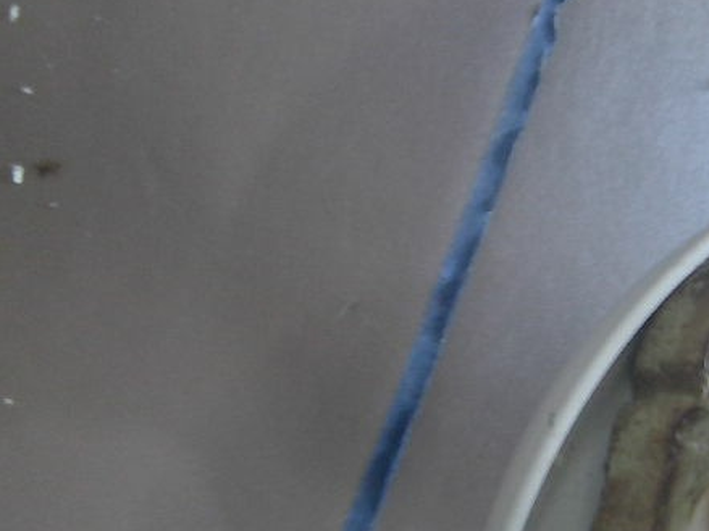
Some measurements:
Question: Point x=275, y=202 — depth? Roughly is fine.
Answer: approximately 20 centimeters

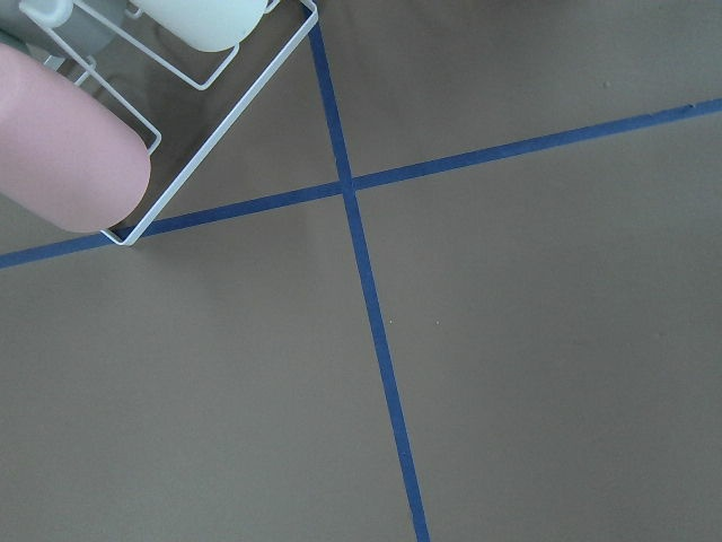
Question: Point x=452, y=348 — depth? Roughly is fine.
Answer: approximately 40 centimeters

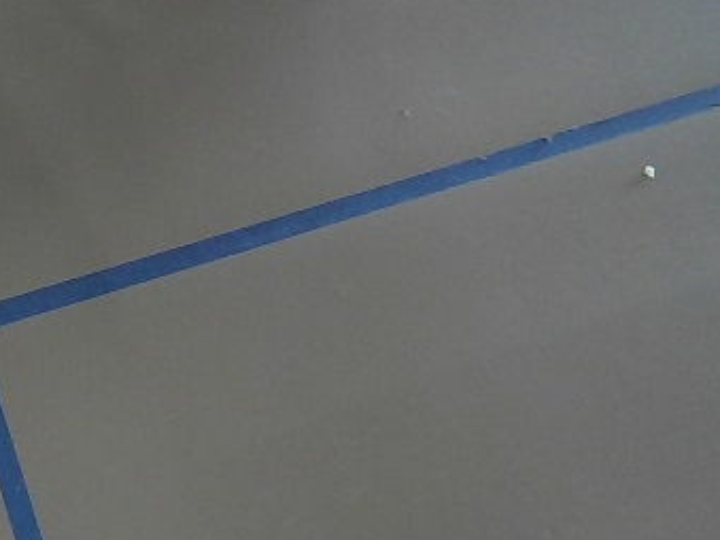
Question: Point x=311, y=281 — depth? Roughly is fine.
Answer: approximately 42 centimeters

